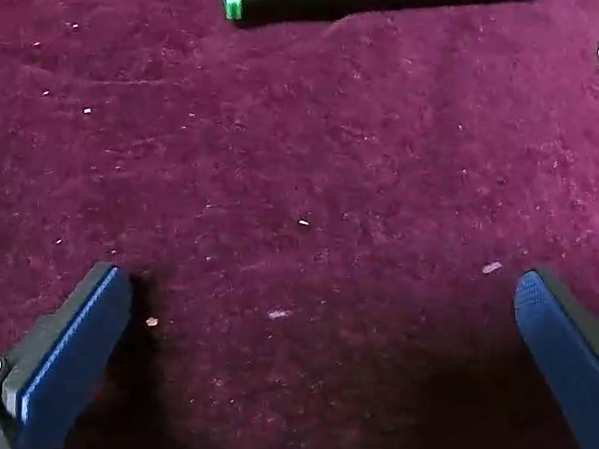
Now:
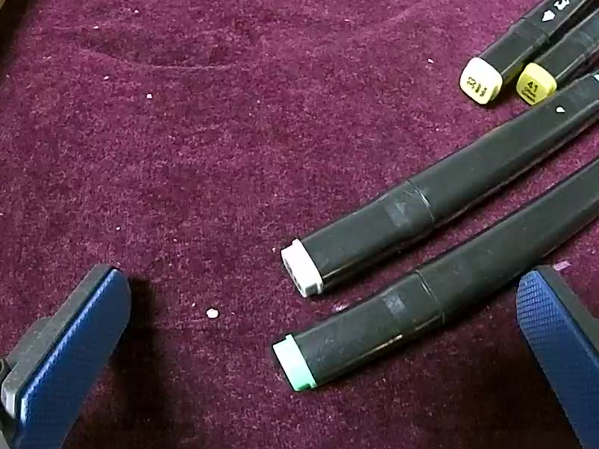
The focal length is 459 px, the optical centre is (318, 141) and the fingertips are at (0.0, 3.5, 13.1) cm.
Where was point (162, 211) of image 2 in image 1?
[100, 224]
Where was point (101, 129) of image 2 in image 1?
[41, 144]
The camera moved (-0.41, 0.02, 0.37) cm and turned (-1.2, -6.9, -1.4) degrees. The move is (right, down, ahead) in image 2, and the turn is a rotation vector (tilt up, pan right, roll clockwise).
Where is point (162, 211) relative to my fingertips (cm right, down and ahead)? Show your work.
Same point in image 1: (100, 224)
Lens distortion: too large to triangulate
Estimated depth ≈ 12.3 cm
Right of the camera ≈ -4.4 cm
Down from the camera ≈ 2.0 cm
From the fingertips = (right, down, depth) − fingertips = (-4.4, 2.0, 12.3) − (0.0, 3.5, 13.1) = (-4.4, -1.5, -0.8) cm
Is that point where the fingertips would close? maybe
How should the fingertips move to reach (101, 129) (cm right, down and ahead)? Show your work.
Same point in image 1: (41, 144)
Lens distortion: too large to triangulate
Estimated depth ≈ 13.9 cm
Right of the camera ≈ -7.2 cm
Down from the camera ≈ -0.4 cm
From the fingertips = (right, down, depth) − fingertips = (-7.2, -0.4, 13.9) − (0.0, 3.5, 13.1) = (-7.2, -3.9, 0.8) cm
Is that point where the fingertips would close? no
